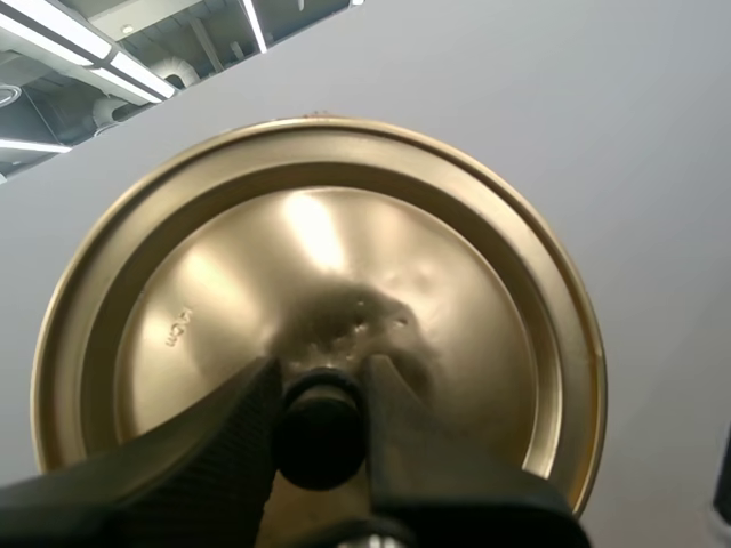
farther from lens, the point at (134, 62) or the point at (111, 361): The point at (134, 62)
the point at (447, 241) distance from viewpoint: 15.8 cm
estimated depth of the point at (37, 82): 325.4 cm
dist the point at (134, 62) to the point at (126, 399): 368.2 cm
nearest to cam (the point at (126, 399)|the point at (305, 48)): The point at (126, 399)
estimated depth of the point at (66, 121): 333.7 cm
